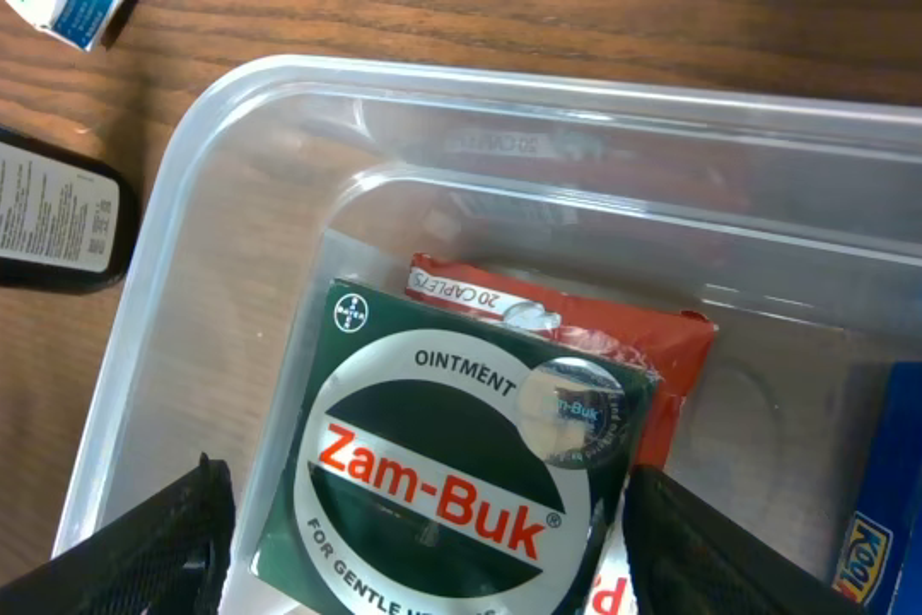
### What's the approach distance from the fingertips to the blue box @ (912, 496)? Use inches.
0.4

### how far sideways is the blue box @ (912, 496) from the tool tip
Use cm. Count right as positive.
+9.3

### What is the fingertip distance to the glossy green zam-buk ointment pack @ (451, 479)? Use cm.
0.6

